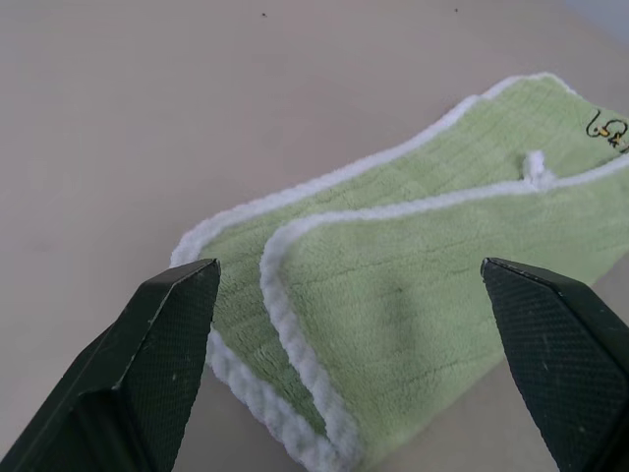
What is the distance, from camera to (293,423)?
11.5cm

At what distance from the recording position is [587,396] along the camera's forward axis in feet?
0.21

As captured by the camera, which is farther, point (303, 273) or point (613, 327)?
point (303, 273)

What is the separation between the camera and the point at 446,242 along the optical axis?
166mm

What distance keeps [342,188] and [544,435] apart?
0.13 m

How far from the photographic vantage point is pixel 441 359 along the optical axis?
0.14 metres

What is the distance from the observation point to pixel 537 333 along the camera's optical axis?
3.04 inches

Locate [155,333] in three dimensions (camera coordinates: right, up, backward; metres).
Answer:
(-0.027, -0.016, -0.065)

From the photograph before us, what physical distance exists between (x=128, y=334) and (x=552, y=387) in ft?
0.25

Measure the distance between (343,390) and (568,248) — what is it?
0.14 metres

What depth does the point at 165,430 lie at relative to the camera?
67mm

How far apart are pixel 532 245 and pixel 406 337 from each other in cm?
9.0

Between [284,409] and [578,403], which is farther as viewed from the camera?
[284,409]

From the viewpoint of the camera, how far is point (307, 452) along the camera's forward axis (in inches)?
4.39

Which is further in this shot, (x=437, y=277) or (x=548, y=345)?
(x=437, y=277)

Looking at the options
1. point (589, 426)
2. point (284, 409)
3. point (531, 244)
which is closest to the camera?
point (589, 426)

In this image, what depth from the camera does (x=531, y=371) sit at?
7.9 centimetres

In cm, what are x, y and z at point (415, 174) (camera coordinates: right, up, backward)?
(5.1, 3.3, -19.8)

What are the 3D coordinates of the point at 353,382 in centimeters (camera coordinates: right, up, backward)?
(1.2, -4.6, -12.5)

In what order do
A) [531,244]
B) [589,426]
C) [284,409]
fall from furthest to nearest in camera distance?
1. [531,244]
2. [284,409]
3. [589,426]

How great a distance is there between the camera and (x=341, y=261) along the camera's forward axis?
143 mm

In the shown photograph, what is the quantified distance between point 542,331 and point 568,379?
10mm

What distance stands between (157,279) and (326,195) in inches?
4.25
